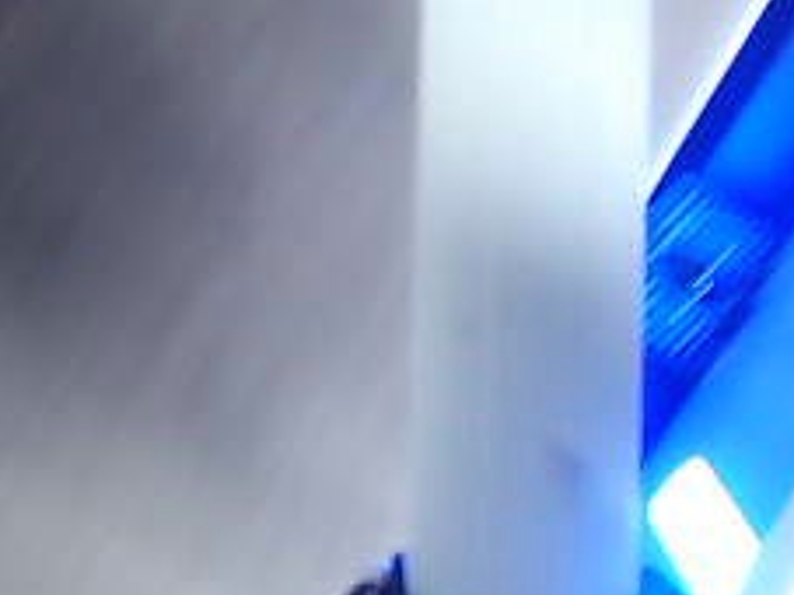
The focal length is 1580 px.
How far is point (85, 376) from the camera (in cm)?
21.3
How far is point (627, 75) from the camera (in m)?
0.113
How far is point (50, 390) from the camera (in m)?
0.212
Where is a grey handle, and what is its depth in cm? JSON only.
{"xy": [540, 166], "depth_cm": 11.3}
